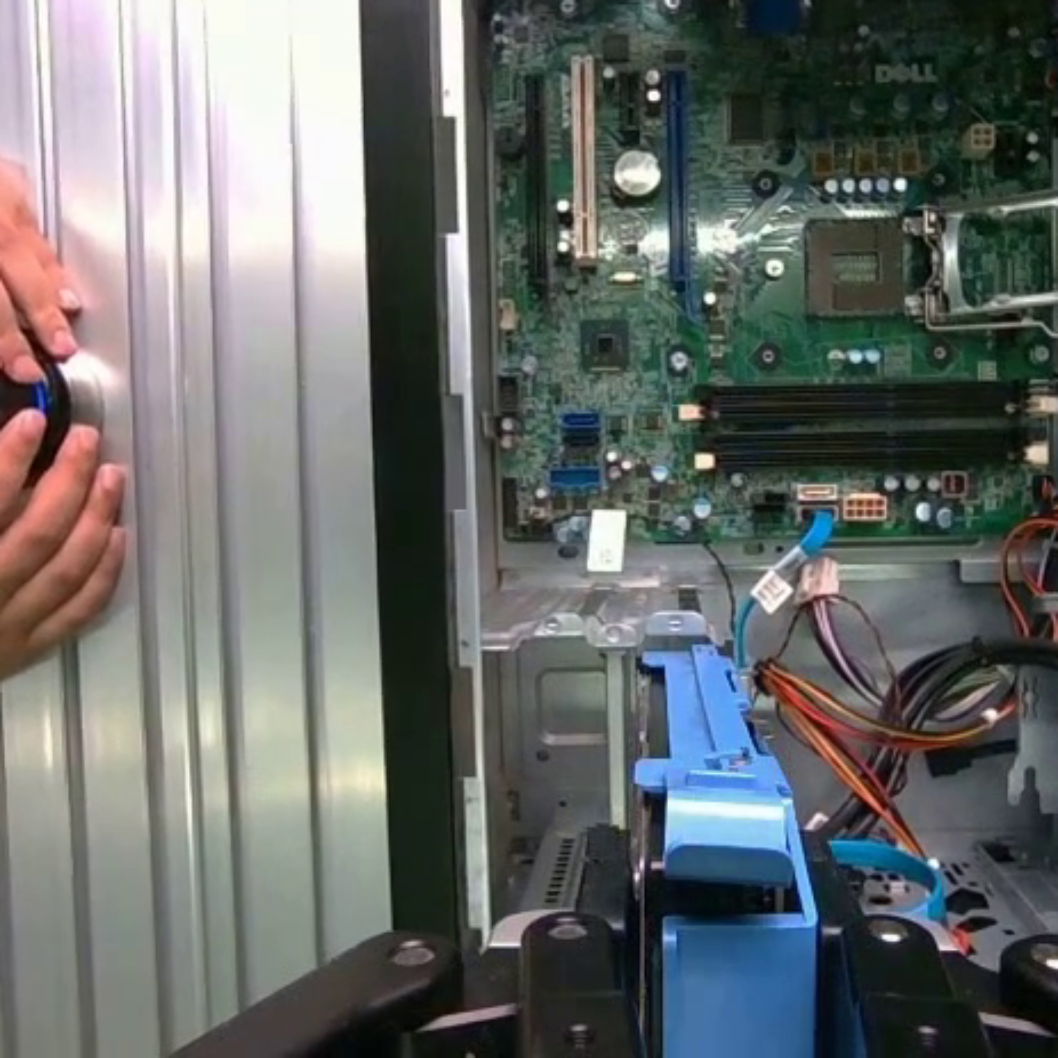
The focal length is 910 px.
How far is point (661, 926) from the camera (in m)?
0.123
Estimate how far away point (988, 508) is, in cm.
39.4
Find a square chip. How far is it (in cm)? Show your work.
Location: (855, 257)
Edges: (808, 269), (902, 265)
Span in the image = √((902 - 808)² + (269 - 265)²) = 94 px
True span ≈ 4.0 cm
Distance from the camera = focal length · true span / span in the image = 910 · 4.0 / 94 = 38.7 cm
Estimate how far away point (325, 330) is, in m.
0.418
